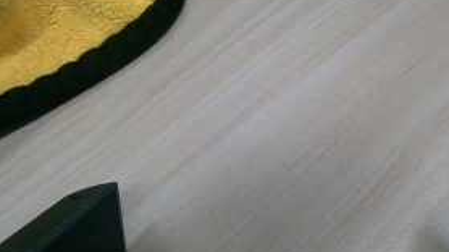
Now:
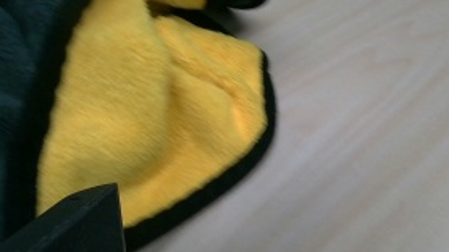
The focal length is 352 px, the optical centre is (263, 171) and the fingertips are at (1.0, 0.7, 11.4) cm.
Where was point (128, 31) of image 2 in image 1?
out of view
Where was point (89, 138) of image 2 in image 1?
out of view
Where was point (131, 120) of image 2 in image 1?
out of view
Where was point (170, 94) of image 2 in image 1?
out of view
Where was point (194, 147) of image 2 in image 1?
[69, 13]
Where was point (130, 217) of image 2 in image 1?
out of view
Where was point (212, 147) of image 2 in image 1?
[92, 11]
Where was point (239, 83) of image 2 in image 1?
out of view
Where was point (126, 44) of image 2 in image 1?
out of view
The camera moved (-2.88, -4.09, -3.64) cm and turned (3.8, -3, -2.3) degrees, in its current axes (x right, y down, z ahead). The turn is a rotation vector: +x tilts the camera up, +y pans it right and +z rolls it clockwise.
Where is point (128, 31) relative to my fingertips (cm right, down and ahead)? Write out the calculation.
Match in image 1: out of view, so can't triangulate
Estimated depth ~ 14.0 cm
Right of the camera = (x - centre x) * depth / focal length = (128 - 263) * 14.0 / 352 = -5.4 cm
Down from the camera = (y - centre y) * depth / focal length = (31 - 171) * 14.0 / 352 = -5.6 cm
From the fingertips = (right, down, depth) - fingertips = (-5.4, -5.6, 14.0) - (1.0, 0.7, 11.4) = (-6.4, -6.3, 2.6) cm
Between the fingers? no
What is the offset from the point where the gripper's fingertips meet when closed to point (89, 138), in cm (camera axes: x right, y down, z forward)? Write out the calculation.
Match in image 1: out of view, so can't triangulate
Estimated depth ~ 13.9 cm
Right of the camera = (x - centre x) * depth / focal length = (89 - 263) * 13.9 / 352 = -6.9 cm
Down from the camera = (y - centre y) * depth / focal length = (138 - 171) * 13.9 / 352 = -1.3 cm
From the fingertips = (right, down, depth) - fingertips = (-6.9, -1.3, 13.9) - (1.0, 0.7, 11.4) = (-7.9, -2.0, 2.5) cm
Between the fingers? no
